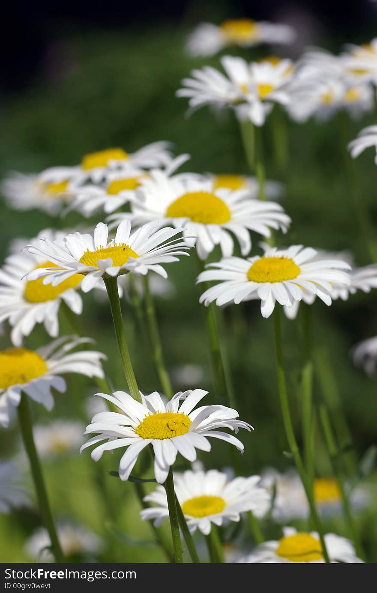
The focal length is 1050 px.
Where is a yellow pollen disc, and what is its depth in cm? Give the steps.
Location: (200, 208)
Opposite edges: (169, 206), (230, 211)
Apparent size = √((230 - 169)² + (211 - 206)²) = 61 px
Physical size ≈ 2.2 cm
Distance = focal length · physical size / apparent size = 1050 · 2.2 / 61 = 37.9 cm
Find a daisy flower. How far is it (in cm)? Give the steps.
Location: (204, 212)
Opposite edges: (109, 217), (285, 227)
Apparent size = √((285 - 109)² + (227 - 217)²) = 176 px
Physical size ≈ 6.4 cm
Distance = focal length · physical size / apparent size = 1050 · 6.4 / 176 = 38.2 cm
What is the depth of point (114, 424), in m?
0.289
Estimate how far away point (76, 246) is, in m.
0.315
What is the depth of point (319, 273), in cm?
33.3
